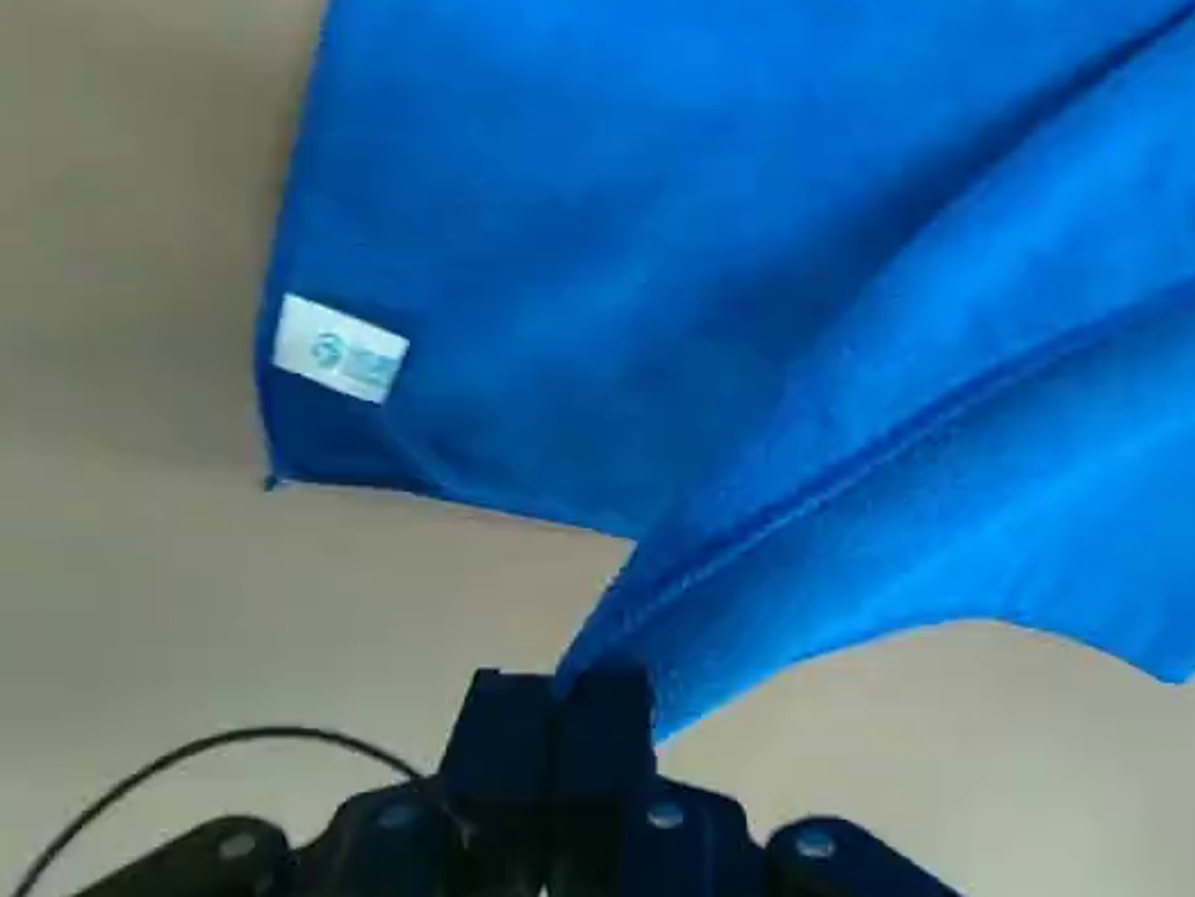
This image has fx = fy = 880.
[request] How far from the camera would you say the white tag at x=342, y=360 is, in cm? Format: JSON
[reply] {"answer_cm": 24.9}
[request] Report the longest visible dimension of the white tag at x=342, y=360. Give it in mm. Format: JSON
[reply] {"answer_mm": 34}
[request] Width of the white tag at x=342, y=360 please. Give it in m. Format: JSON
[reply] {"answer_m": 0.021}
